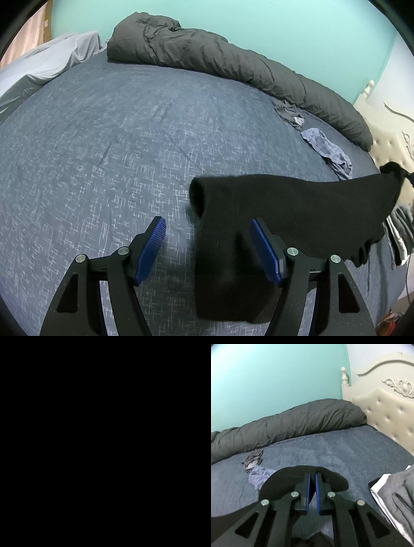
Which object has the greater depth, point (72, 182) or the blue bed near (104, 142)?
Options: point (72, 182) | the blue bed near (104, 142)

the blue bed near (104, 142)

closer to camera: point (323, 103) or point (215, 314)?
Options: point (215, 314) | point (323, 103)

point (215, 314)

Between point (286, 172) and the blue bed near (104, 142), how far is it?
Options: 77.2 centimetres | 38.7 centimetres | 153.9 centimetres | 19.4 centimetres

38.7 centimetres

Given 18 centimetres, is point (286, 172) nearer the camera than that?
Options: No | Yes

No

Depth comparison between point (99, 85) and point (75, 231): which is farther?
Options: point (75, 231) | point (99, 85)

point (99, 85)

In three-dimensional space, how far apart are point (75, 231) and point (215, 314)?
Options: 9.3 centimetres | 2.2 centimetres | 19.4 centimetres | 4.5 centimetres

19.4 centimetres

